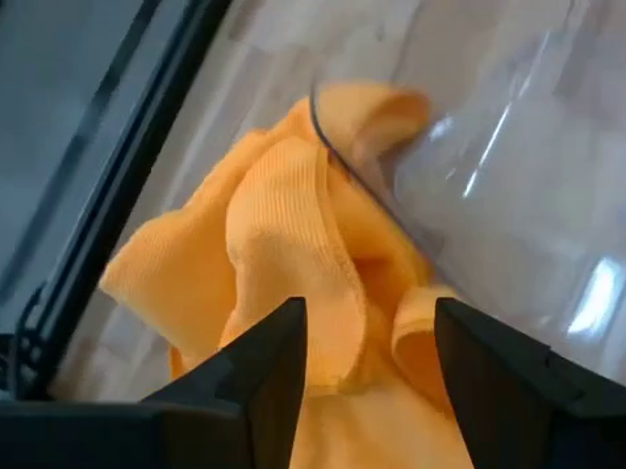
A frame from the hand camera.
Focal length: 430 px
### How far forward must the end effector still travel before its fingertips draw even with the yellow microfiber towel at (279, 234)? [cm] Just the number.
8.0

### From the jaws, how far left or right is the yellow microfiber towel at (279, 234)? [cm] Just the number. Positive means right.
-3.4

